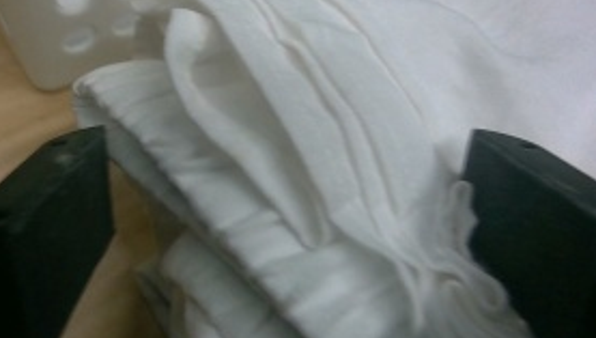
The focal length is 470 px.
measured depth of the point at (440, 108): 109 millimeters
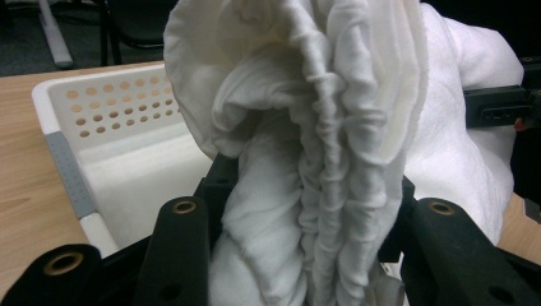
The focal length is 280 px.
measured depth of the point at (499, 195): 160 millimeters
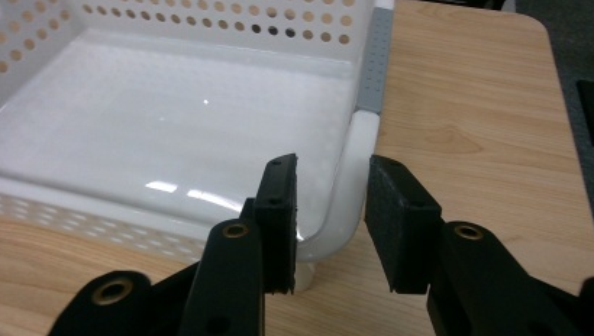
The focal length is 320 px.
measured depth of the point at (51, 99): 261 millimeters
